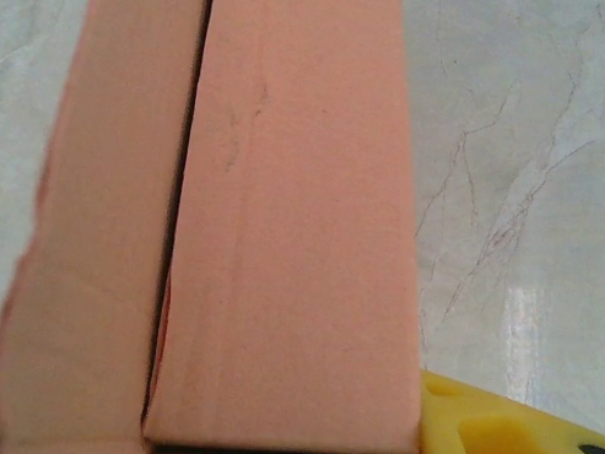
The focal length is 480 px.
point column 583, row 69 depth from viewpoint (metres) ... 0.232
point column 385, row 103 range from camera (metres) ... 0.084
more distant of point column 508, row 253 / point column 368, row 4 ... point column 508, row 253
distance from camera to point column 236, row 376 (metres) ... 0.065
